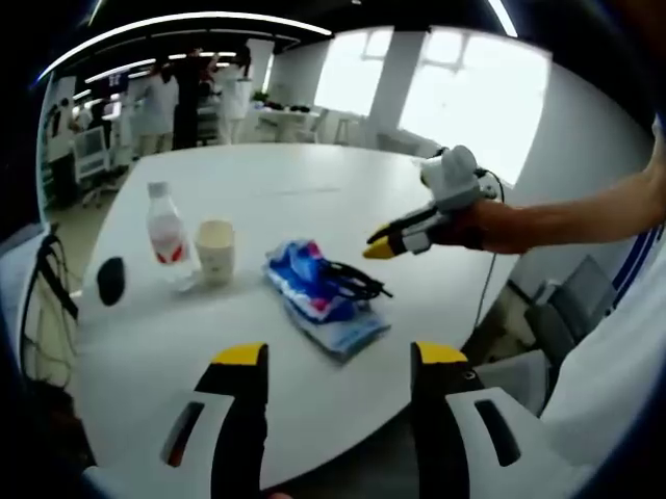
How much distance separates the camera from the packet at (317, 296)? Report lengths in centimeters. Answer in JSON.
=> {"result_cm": 32}
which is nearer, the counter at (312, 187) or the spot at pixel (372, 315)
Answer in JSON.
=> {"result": "spot at pixel (372, 315)"}
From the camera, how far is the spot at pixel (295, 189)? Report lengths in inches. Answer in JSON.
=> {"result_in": 25}
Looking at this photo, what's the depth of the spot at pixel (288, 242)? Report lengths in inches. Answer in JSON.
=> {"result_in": 14}
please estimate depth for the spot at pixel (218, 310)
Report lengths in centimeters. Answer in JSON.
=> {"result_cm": 28}
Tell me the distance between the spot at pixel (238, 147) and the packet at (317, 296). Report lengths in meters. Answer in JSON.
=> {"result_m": 0.95}
